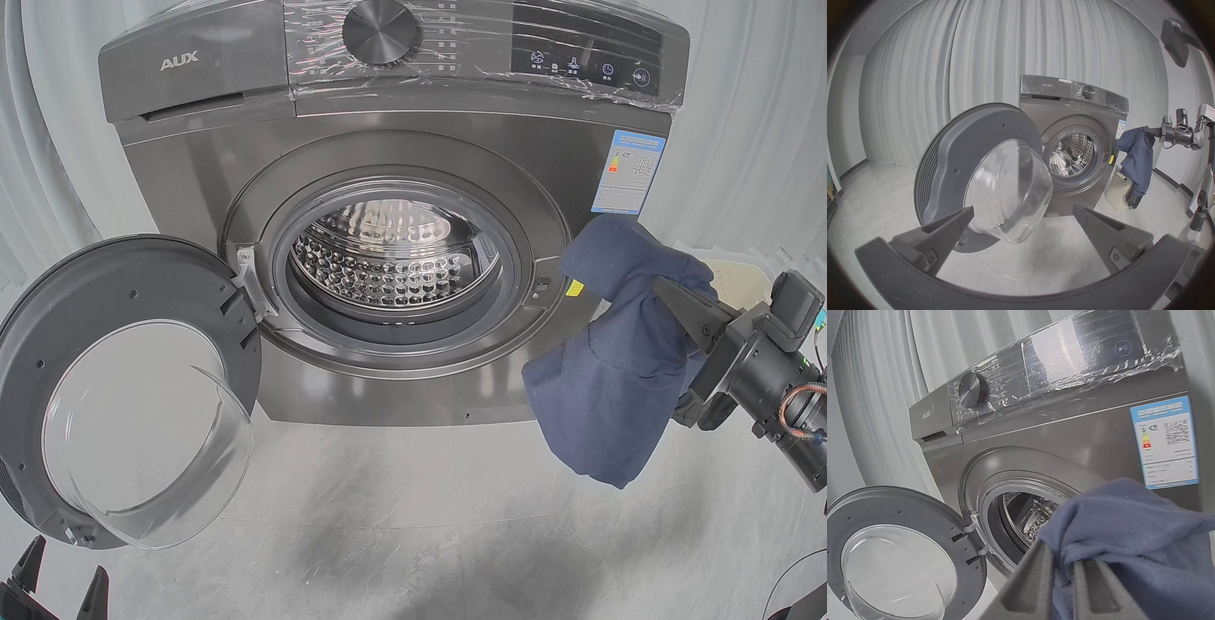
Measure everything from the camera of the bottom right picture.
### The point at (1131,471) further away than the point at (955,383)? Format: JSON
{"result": false}

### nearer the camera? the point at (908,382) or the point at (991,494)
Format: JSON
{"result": "point at (991,494)"}

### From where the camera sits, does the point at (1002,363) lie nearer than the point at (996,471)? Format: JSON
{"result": true}

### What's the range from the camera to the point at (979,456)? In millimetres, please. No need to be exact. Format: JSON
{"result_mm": 394}

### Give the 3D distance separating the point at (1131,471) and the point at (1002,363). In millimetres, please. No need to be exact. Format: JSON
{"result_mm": 234}

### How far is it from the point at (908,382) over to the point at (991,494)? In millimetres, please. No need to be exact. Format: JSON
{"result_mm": 1332}

